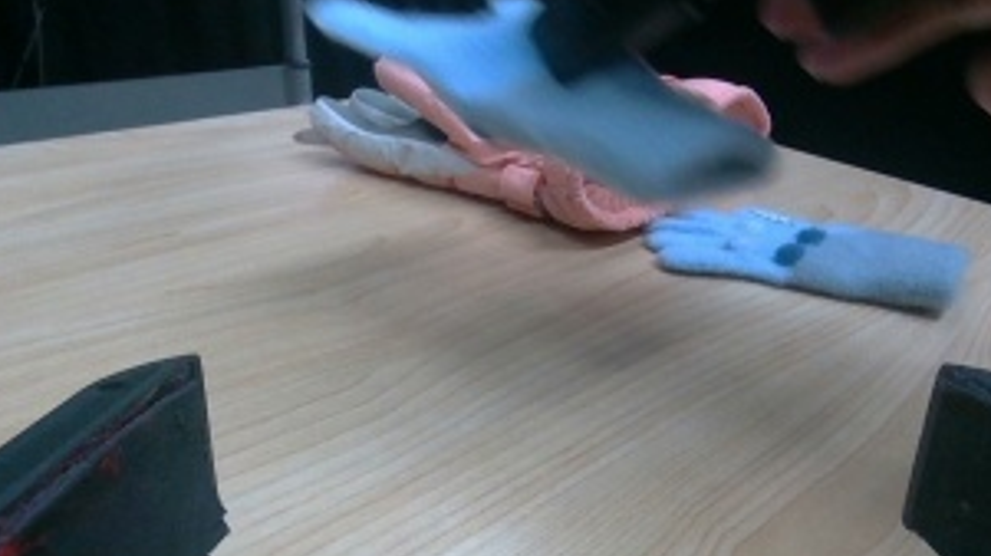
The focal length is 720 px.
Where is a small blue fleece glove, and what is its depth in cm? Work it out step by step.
Location: (844, 261)
Edges: (651, 229), (959, 279)
Span in pixels = √((959 - 651)² + (279 - 229)²) = 312 px
Actual span ≈ 12.8 cm
Distance from the camera = focal length · actual span / span in pixels = 720 · 12.8 / 312 = 29.5 cm
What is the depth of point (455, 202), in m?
0.372
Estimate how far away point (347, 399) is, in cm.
22.1
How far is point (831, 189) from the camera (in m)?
0.417
